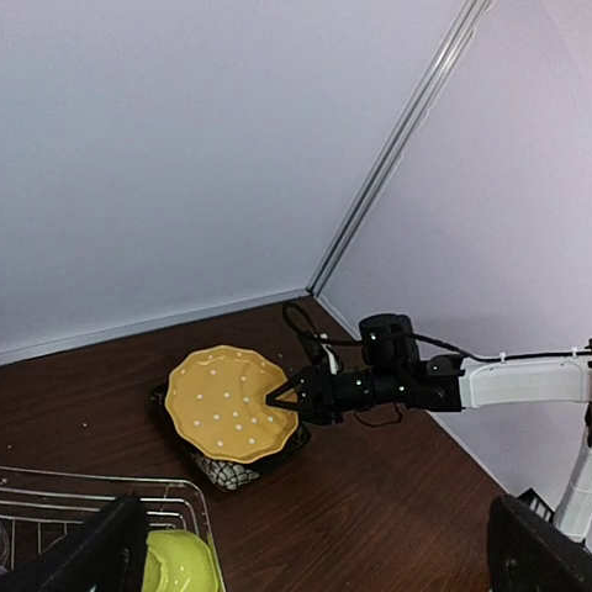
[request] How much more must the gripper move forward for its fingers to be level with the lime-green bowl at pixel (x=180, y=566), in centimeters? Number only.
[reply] 12.7
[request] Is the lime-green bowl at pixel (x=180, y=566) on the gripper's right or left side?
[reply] left
